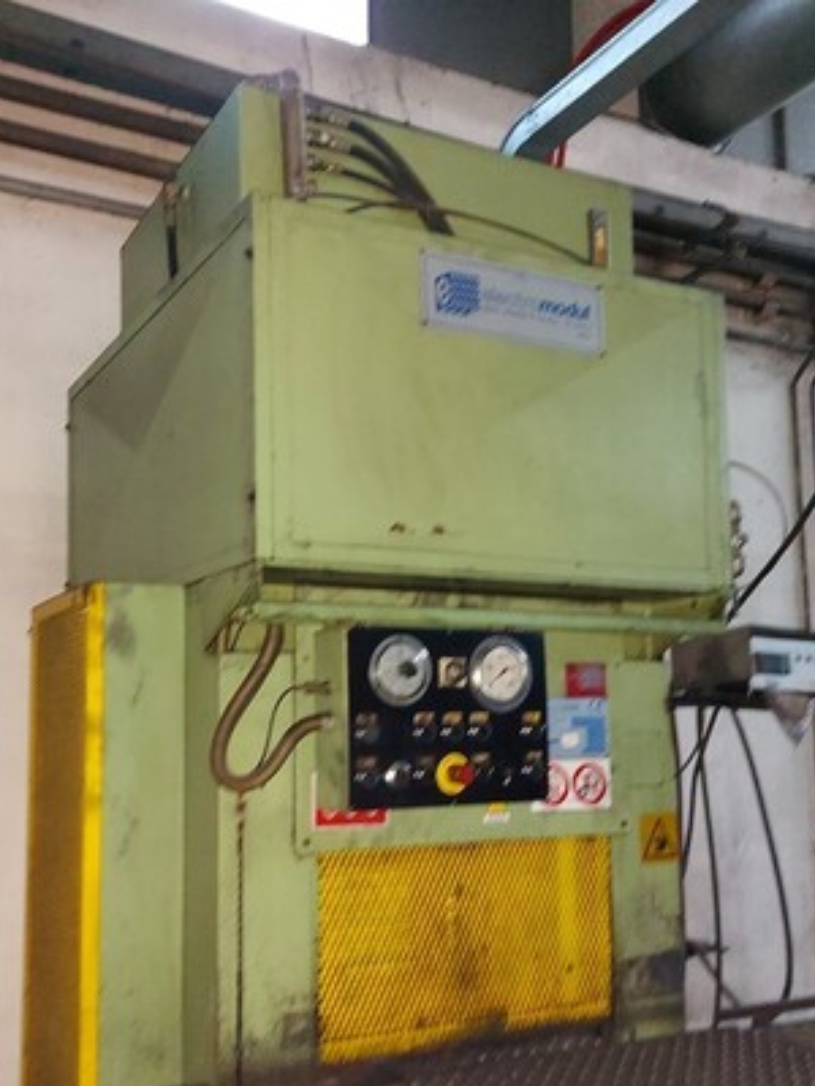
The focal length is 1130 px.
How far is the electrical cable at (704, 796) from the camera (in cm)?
212.2
